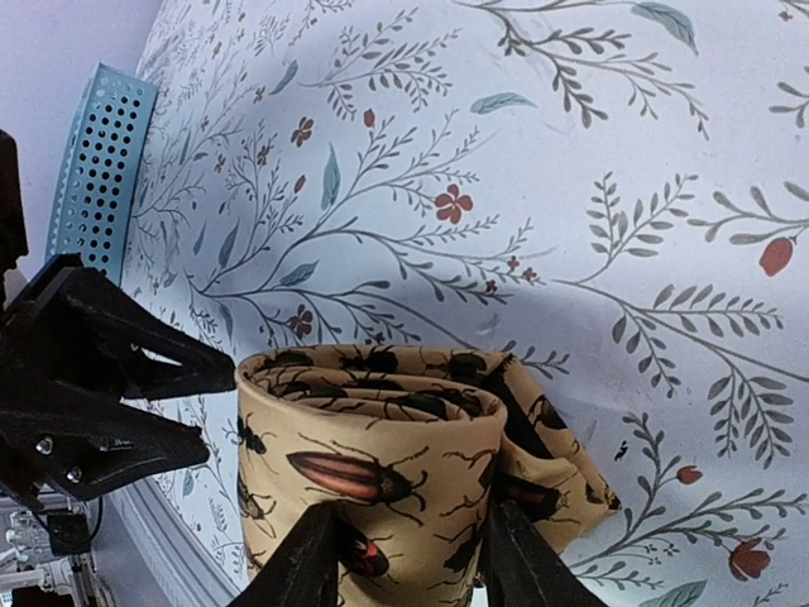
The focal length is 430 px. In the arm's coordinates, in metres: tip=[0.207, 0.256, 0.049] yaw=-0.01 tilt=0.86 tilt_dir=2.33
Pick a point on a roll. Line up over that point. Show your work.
Roll: pixel (381, 443)
Where the gripper would land: (412, 521)
Error right in the image ≈ 0.005 m, after correcting for the viewing angle (in raw pixels, the point is left of the landing spot)
Error up in the image ≈ 0.023 m
Image right, in the arm's axes = (cos(yaw), sin(yaw)) = (cos(-0.01), sin(-0.01)) = (1.000, -0.010)
Image up, in the arm's axes = (-sin(yaw), cos(yaw)) = (0.010, 1.000)
Move = error right * image right + error up * image up = 0.005 * (1.000, -0.010) + 0.023 * (0.010, 1.000) = (0.005, 0.023) m
Target = tip + move = (0.207, 0.256) + (0.005, 0.023) = (0.212, 0.279) m
Length of the move = sqrt(0.005^2 + 0.023^2) = 0.024 m
Lined up before the move (within 0.02 m)? 0.024 >= 0.02, so no
